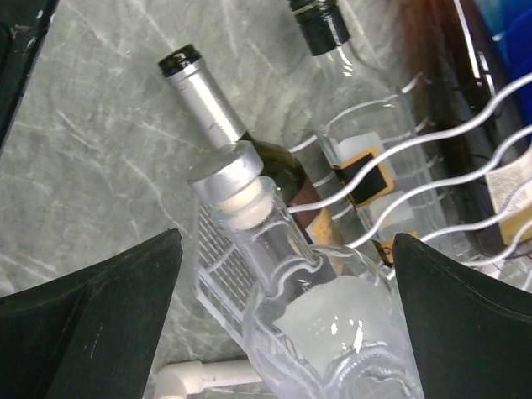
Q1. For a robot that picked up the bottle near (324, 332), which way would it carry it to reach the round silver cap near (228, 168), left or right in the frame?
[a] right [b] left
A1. b

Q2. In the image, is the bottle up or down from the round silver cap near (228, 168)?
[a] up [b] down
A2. b

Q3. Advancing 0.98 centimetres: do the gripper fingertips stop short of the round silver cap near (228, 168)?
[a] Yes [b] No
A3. a

